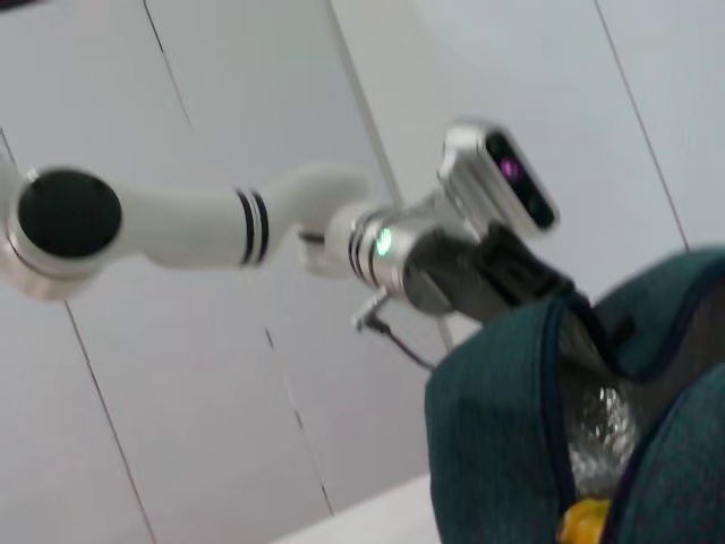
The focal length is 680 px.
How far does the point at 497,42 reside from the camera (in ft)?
2.816

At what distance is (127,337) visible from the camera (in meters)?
1.375

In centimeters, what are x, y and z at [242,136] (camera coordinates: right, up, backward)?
(-25.4, 27.5, -137.6)

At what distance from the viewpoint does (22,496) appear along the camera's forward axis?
1.363 m

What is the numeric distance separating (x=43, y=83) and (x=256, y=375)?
705 mm

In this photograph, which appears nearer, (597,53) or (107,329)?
(597,53)

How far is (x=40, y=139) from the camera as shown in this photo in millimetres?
1345

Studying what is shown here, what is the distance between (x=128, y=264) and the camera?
137.0cm

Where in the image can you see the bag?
(499, 421)

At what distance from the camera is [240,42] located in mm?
1369

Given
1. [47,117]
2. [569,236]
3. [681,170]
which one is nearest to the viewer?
[681,170]

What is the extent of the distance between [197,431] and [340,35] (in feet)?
2.771

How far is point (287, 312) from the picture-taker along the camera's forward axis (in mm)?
1397

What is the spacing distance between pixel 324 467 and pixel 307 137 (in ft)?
2.213

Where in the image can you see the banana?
[583,525]

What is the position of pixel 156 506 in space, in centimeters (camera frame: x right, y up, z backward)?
(-42.7, -46.5, -138.7)

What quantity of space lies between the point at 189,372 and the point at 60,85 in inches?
24.16

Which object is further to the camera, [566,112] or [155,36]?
[155,36]

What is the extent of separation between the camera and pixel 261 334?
4.578 ft
